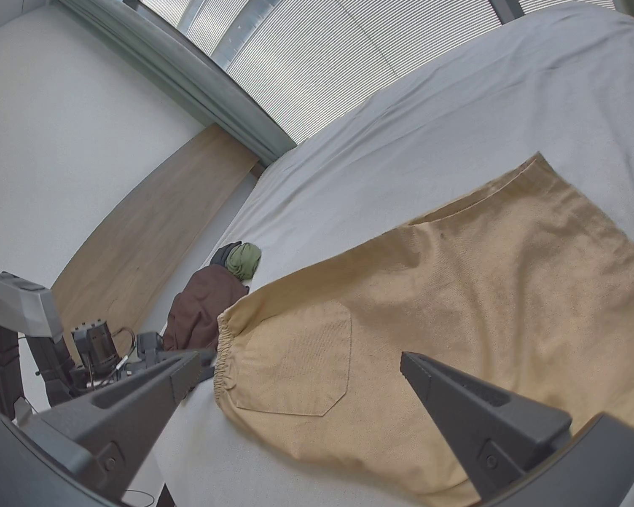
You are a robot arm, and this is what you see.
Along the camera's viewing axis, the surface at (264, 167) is 1.391 metres out.
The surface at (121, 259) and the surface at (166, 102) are 1.043 metres apart.
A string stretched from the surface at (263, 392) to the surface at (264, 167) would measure 1.423 metres.
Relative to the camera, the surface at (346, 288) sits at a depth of 0.245 metres.
